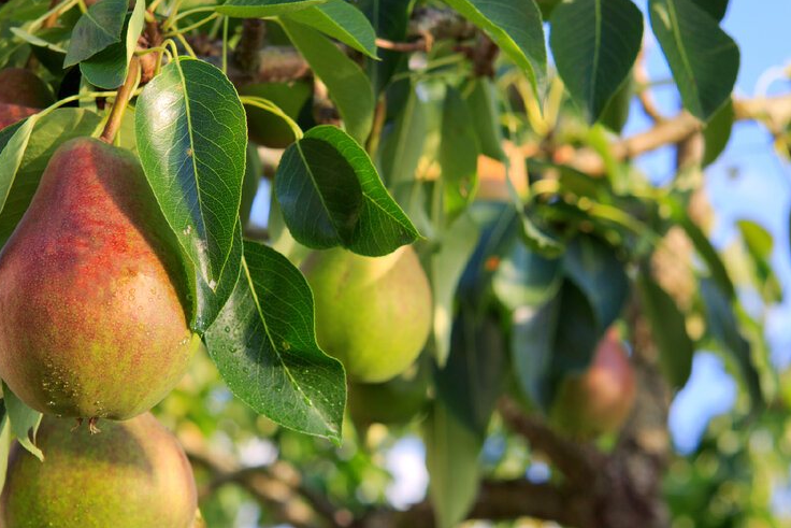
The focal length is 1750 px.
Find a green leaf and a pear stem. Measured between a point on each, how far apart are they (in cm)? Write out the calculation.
Green leaf: at (195, 169), depth ≈ 58.5 cm
Pear stem: at (121, 100), depth ≈ 62.9 cm
Gap in the image plane ≈ 4.2 cm
Depth gap = 62.9 - 58.5 = 4.4 cm
Total distance = sqrt(gap in the image plane^2 + depth gap^2) = sqrt(4.2^2 + 4.4^2) = 6.1 cm
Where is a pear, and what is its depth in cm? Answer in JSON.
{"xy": [89, 291], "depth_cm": 57.1}
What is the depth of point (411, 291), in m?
0.811
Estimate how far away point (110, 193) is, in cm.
59.5
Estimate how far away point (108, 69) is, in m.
0.606
